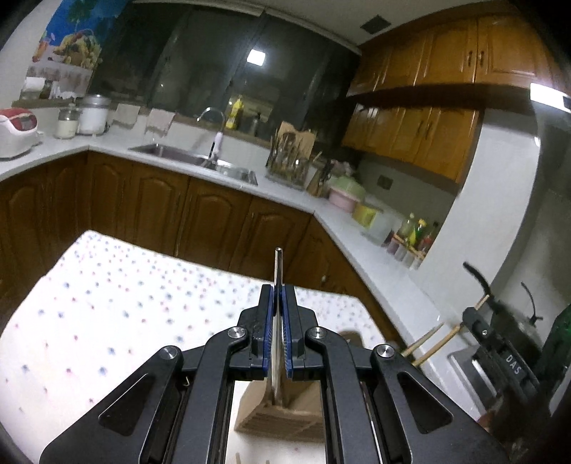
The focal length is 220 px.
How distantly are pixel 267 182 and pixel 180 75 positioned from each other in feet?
3.963

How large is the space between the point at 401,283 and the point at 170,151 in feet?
5.055

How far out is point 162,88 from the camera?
134.8 cm

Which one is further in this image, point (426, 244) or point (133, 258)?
point (426, 244)

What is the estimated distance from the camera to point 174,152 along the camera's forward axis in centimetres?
133.2

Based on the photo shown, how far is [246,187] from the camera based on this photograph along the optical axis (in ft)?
3.672

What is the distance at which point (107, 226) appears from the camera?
3.520ft

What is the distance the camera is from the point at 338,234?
3.115 feet

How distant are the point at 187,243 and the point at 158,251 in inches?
8.10

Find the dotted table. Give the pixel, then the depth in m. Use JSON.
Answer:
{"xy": [106, 303], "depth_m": 0.279}

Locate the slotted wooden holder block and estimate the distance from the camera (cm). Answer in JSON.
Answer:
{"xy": [281, 414], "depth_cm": 15.8}

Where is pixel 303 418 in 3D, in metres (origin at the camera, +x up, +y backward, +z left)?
(-0.183, -0.161, -0.028)

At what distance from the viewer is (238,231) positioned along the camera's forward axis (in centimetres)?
122.7

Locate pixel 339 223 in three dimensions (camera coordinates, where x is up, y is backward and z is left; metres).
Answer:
(0.061, -1.162, -0.346)

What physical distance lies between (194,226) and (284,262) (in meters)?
0.582

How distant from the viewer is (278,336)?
0.111 m

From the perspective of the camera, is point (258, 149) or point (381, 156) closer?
point (381, 156)

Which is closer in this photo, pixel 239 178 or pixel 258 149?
pixel 239 178

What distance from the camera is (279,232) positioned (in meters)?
1.266
